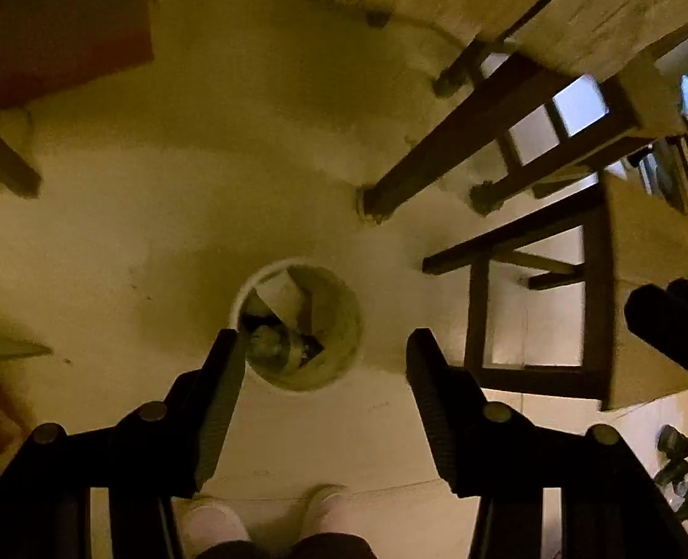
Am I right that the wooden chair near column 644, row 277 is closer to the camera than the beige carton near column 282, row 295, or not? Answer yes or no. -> Yes
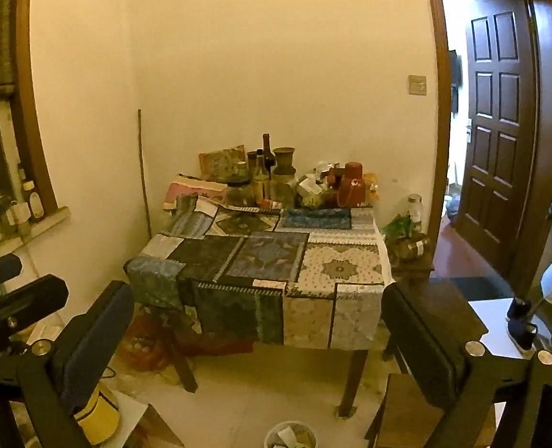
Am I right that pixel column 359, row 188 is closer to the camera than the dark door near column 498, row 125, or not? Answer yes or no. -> Yes
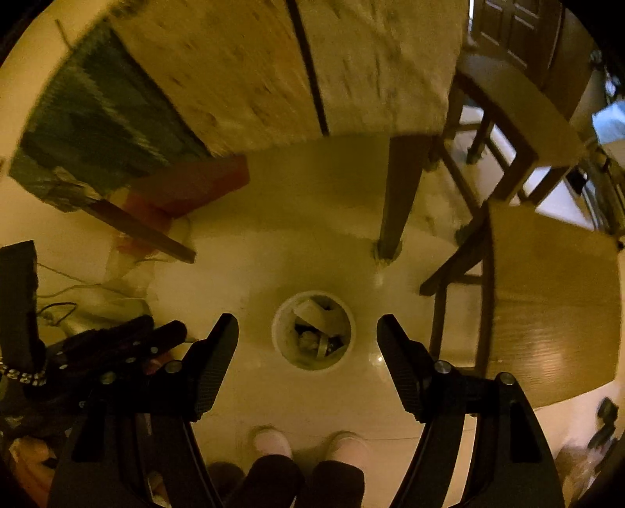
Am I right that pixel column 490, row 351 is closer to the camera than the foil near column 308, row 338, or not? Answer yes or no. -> Yes
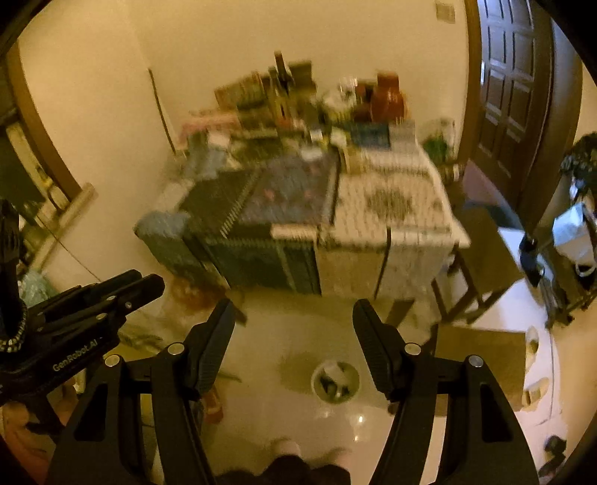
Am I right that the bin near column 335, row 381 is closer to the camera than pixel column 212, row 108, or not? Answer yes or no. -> Yes
